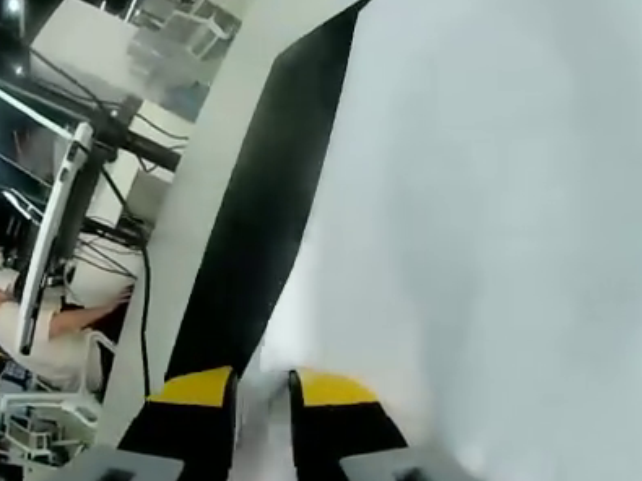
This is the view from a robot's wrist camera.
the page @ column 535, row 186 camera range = 8.1 cm
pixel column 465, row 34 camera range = 11.7 cm
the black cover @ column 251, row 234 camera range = 19.6 cm
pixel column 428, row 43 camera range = 13.4 cm
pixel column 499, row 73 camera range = 10.0 cm
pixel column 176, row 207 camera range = 34.4 cm
